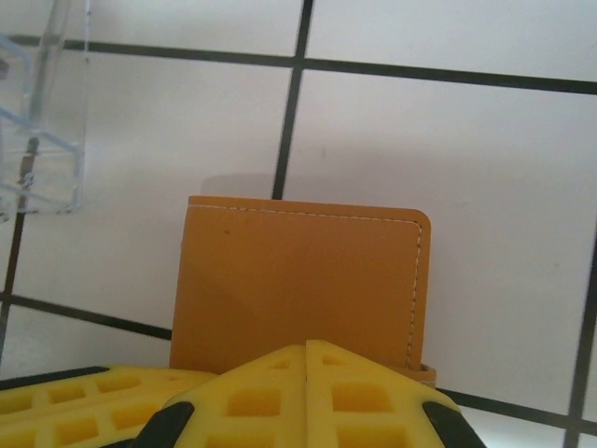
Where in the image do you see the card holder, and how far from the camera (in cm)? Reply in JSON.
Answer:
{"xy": [298, 280], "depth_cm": 10.5}

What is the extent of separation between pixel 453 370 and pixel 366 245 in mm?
51

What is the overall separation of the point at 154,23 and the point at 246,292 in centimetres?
10.4

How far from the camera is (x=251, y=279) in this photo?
109 millimetres

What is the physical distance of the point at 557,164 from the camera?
111 mm

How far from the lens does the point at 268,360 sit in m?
0.080

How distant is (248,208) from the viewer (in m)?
0.110

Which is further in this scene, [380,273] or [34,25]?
[34,25]

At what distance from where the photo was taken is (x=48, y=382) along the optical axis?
97 millimetres

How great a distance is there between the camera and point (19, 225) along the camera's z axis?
0.141 m

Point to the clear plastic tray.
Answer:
[42, 120]

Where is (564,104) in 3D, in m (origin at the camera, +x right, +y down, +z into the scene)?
(0.081, -0.038, 0.111)

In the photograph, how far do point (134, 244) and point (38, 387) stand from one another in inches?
2.09

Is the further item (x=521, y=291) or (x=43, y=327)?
(x=43, y=327)

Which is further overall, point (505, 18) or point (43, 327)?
point (43, 327)

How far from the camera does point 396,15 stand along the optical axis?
0.120 m

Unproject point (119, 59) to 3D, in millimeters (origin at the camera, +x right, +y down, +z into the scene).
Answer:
(-66, -63, 136)

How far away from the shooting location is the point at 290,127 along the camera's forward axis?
0.409 feet

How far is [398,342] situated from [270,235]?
4.6 centimetres
